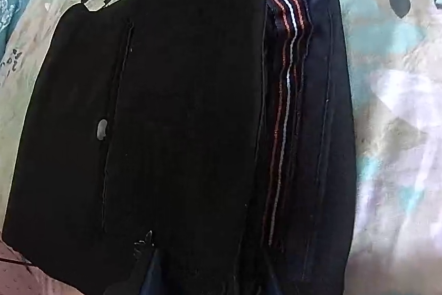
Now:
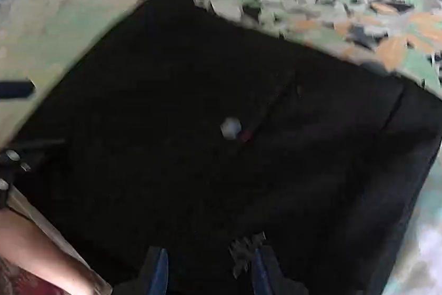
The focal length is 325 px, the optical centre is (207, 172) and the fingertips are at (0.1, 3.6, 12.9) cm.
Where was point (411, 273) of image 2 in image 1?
[386, 138]
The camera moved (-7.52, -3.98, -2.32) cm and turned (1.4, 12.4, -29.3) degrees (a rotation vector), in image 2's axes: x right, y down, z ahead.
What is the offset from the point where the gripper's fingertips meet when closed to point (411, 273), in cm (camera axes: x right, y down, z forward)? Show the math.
In image 1: (386, 138)
Lens distortion: too large to triangulate
Depth ~ 15.8 cm
Right of the camera ~ 12.1 cm
Down from the camera ~ 6.0 cm
Offset = (right, down, depth) - fingertips = (12.1, 6.0, 15.8) - (0.1, 3.6, 12.9) = (12.0, 2.4, 2.9) cm
Would closing now pinch that exact spot? no
